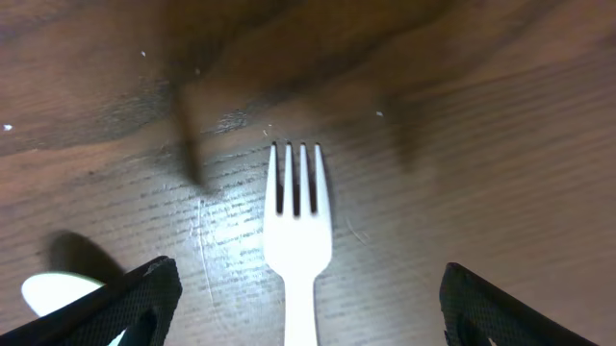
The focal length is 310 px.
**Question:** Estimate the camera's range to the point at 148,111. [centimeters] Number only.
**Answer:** 10.4

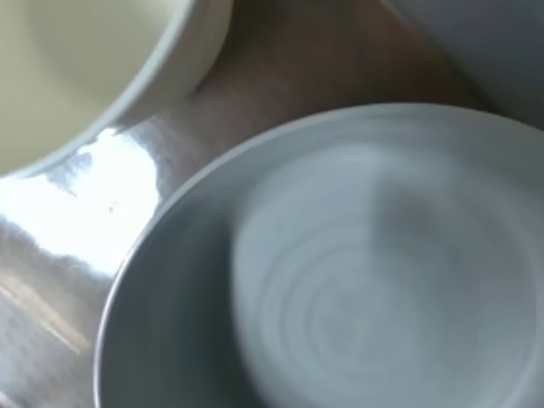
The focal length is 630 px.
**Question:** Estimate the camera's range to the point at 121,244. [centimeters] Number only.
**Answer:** 17.4

